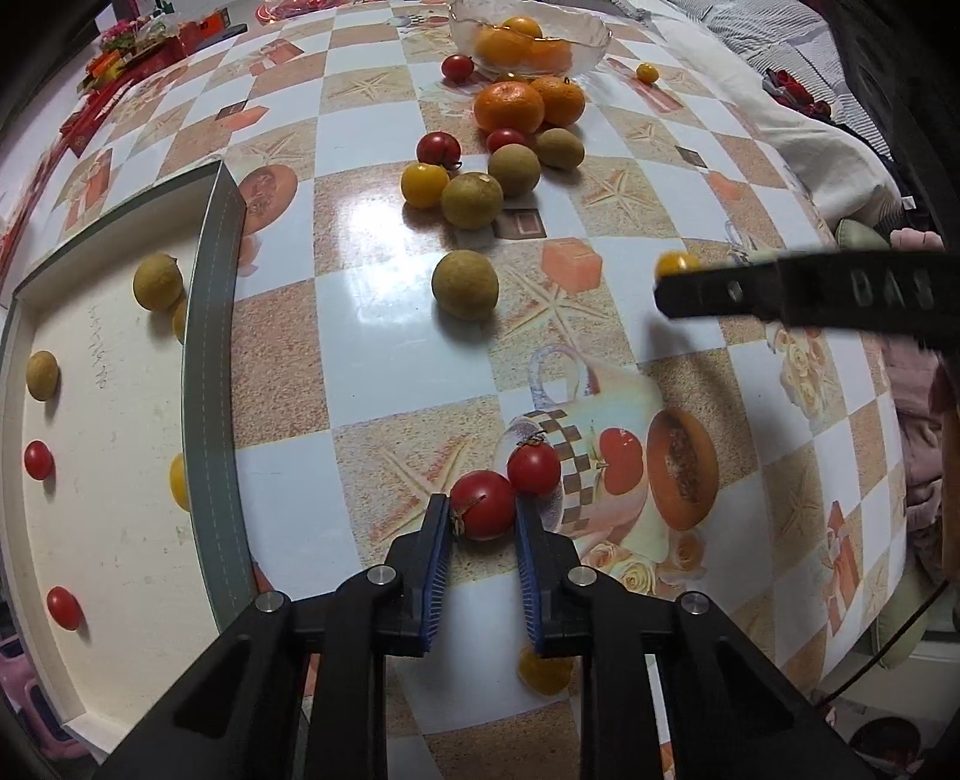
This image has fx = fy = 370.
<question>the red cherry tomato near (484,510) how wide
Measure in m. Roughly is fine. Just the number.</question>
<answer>0.02</answer>
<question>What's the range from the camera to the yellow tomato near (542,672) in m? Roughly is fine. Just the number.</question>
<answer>0.10</answer>
